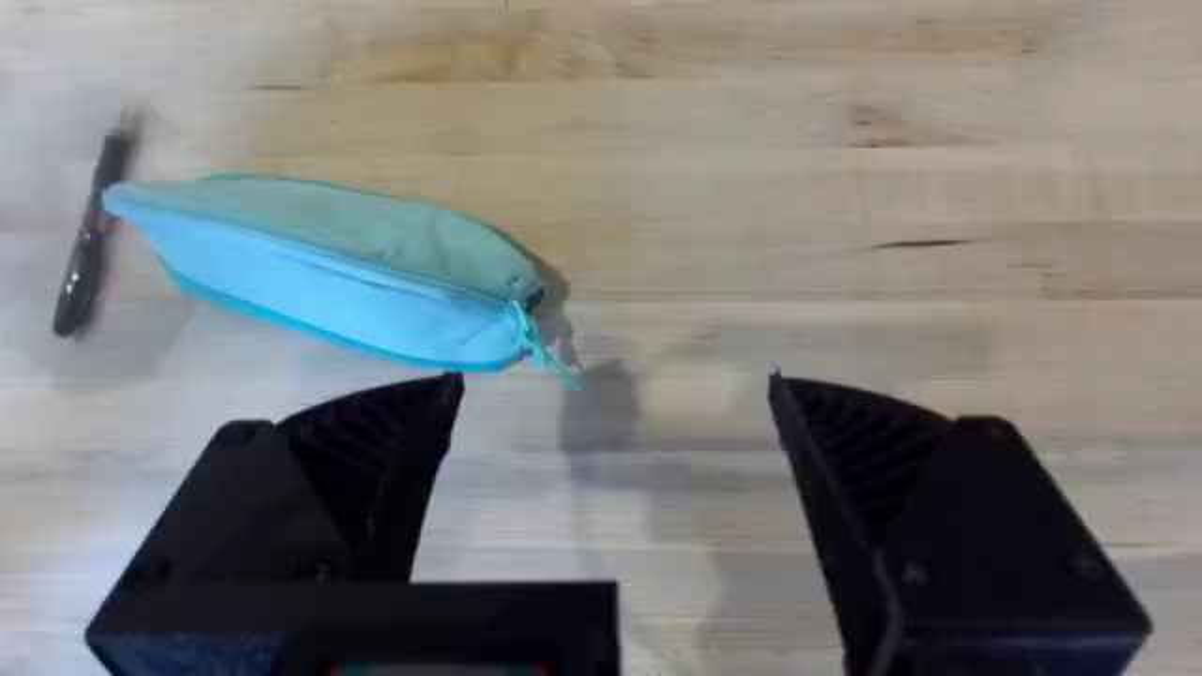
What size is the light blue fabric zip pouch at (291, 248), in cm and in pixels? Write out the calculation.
Actual span: about 21.7 cm
Edges: (103, 196), (528, 314)
Apparent span = sqrt((528 - 103)^2 + (314 - 196)^2) = 441 px
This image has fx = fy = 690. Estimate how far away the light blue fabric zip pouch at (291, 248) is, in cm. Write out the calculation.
Distance from the camera = focal length * actual span / apparent span = 690 * 21.7 / 441 = 34.0 cm
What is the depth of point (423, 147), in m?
0.42
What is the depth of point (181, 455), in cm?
42.1
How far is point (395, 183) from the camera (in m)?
0.42
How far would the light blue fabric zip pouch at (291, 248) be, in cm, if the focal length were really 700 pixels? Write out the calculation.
Distance from the camera = focal length * actual span / apparent span = 700 * 21.7 / 441 = 34.4 cm
